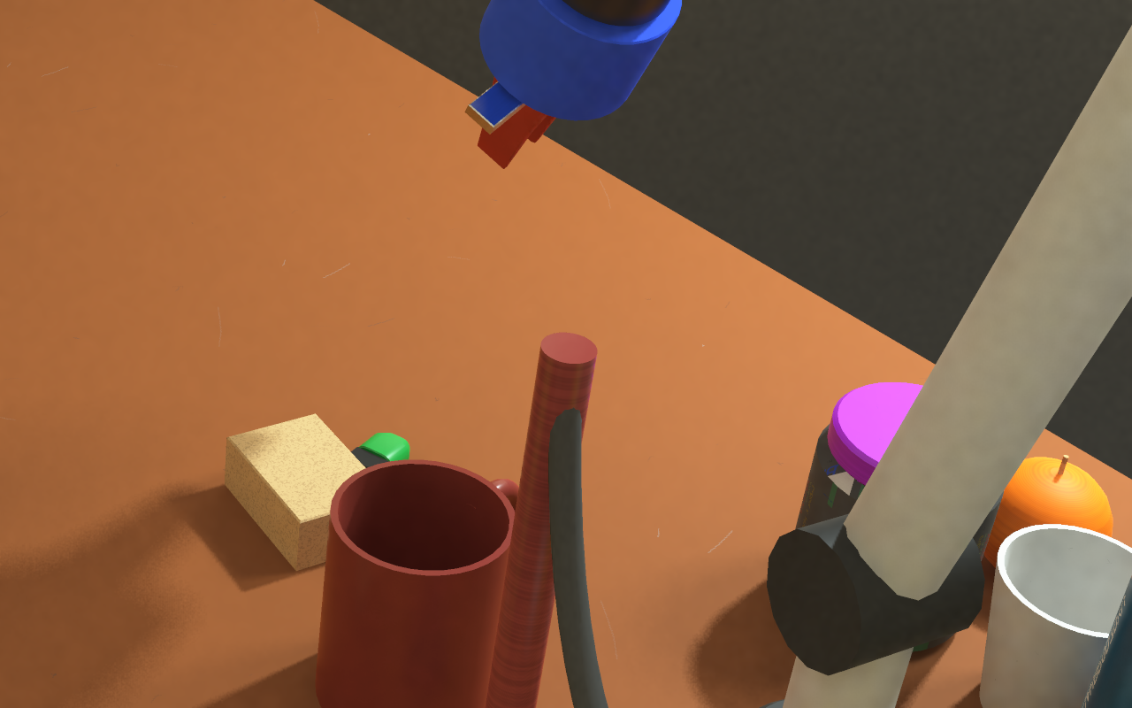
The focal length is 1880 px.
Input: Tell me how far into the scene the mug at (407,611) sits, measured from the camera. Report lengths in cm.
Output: approx. 73.3 cm
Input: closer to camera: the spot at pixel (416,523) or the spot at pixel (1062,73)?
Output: the spot at pixel (416,523)
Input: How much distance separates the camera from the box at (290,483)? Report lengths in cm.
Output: approx. 86.4 cm
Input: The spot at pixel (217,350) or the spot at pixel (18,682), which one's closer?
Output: the spot at pixel (18,682)
